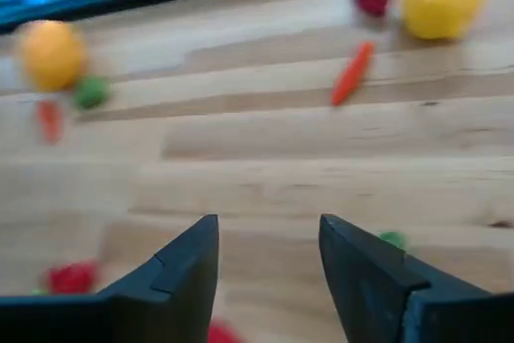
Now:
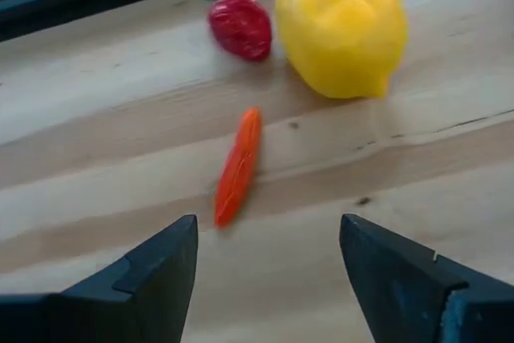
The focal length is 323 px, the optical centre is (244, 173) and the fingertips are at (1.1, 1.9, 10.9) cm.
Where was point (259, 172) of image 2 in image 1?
[365, 79]
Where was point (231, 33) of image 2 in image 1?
out of view
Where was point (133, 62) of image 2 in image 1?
[296, 10]
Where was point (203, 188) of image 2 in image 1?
[327, 85]
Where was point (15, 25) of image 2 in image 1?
out of view
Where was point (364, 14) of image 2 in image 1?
out of view
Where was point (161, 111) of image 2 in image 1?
[309, 39]
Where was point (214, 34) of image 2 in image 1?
out of view
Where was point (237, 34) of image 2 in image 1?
out of view
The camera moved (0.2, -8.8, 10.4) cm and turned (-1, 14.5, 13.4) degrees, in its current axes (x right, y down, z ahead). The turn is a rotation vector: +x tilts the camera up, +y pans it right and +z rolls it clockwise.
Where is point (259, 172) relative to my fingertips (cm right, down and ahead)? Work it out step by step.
In image 1: (365, 79)
Lens distortion: small
Corrected for the turn = (365, 79) rotated by (1, -14.5, -13.4) degrees = (255, 63)
Shift in y = 63 - 172 = -109 px
Pixels from centre = 63 - 173 = -110 px
Depth = (focal length * move down - pixels from centre * move ahead) / shift = (323 * (-8.8) - (-110) * 10.4) / (-109) = (-2842.4 - (-1144)) / (-109) = -1698.4 / (-109) = 15.6 cm
Right of the camera = (x - centre x) * depth / focal length = (259 - 244) * 15.6 / 323 = 0.7 cm
Down from the camera = (y - centre y) * depth / focal length = (172 - 173) * 15.6 / 323 = 0.0 cm
From the fingertips = (right, down, depth) - fingertips = (0.7, 0.0, 15.6) - (1.1, 1.9, 10.9) = (-0.4, -1.9, 4.7) cm
Would closing now pinch that exact spot? no
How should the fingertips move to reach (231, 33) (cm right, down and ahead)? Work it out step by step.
In image 1: out of view, so can't triangulate
Depth: about 16.5 cm
Right of the camera = (x - centre x) * depth / focal length = (231 - 244) * 16.5 / 323 = -0.7 cm
Down from the camera = (y - centre y) * depth / focal length = (33 - 173) * 16.5 / 323 = -7.2 cm
From the fingertips = (right, down, depth) - fingertips = (-0.7, -7.2, 16.5) - (1.1, 1.9, 10.9) = (-1.8, -9.1, 5.6) cm
Would closing now pinch that exact spot? no
